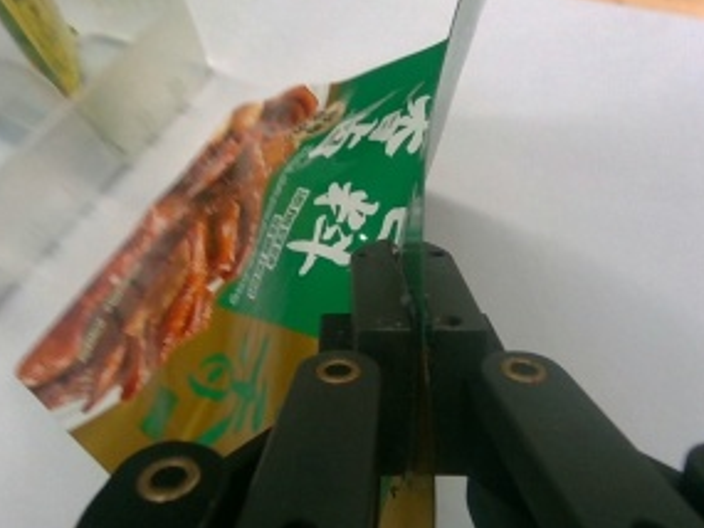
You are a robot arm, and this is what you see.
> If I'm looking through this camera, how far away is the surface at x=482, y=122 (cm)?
Depth: 24.2 centimetres.
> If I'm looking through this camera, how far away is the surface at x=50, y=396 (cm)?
Depth: 20.6 centimetres.
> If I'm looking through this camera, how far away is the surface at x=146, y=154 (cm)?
Depth: 27.6 centimetres.
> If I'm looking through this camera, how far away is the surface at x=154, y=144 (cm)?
Depth: 28.0 centimetres.
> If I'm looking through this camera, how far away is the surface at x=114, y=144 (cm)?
Depth: 25.7 centimetres.
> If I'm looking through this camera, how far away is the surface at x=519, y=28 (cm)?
Depth: 27.0 centimetres.
